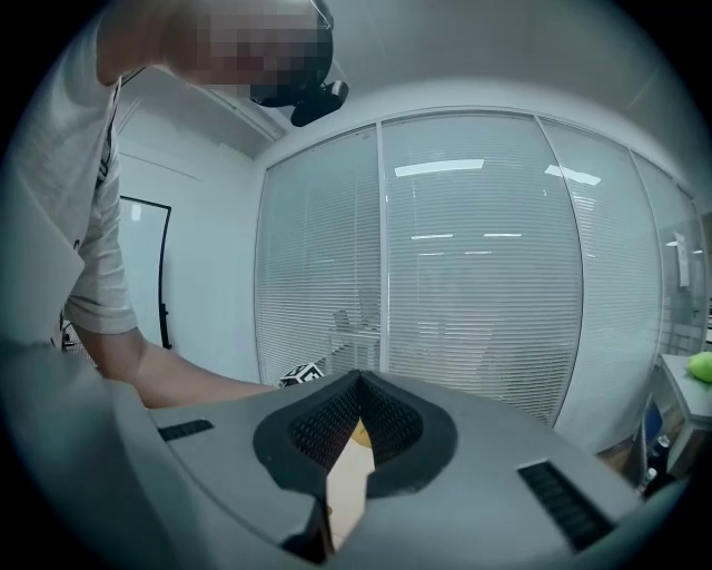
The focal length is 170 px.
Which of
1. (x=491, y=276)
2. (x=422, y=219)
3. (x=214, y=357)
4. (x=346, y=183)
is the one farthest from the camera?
(x=214, y=357)

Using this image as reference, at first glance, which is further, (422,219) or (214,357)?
(214,357)

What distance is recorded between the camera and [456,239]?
30.21 inches

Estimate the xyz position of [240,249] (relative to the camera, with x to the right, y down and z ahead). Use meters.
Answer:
(-1.198, -0.368, 1.492)

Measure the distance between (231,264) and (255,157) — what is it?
51.88 inches

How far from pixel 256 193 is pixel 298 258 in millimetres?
1008

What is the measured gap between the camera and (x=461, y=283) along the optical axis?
30.13 inches

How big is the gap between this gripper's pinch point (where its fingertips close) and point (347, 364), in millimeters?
1040

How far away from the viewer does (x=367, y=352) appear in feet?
3.213

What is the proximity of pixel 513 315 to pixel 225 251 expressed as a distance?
2.219m

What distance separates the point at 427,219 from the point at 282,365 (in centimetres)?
154.6

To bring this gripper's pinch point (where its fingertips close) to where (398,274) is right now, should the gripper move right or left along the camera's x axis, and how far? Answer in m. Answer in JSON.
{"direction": "right", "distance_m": 0.228}

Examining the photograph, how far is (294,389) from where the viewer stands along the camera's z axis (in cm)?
7.5

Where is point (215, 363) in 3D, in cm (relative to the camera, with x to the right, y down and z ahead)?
(-134.9, 73.1, 121.8)

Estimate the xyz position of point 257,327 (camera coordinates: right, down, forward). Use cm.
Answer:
(-95.7, 39.8, 143.4)

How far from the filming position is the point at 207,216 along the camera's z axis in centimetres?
118.2

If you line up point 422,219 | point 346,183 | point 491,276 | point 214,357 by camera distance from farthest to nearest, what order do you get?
point 214,357 → point 346,183 → point 422,219 → point 491,276

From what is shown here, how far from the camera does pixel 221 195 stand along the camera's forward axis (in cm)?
127.6

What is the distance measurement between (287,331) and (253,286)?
0.590 metres

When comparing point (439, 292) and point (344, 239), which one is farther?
point (344, 239)

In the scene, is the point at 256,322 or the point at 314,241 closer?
the point at 314,241

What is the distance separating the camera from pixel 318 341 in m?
1.134

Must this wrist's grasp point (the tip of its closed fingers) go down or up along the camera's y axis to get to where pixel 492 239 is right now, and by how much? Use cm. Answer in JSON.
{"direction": "up", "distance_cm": 28.2}

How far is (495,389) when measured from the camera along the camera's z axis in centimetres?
66.7

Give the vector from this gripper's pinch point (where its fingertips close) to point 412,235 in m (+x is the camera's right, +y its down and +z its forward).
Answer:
(0.298, -0.326, 0.756)

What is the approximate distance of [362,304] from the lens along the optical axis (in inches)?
39.14

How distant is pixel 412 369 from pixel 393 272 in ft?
1.823
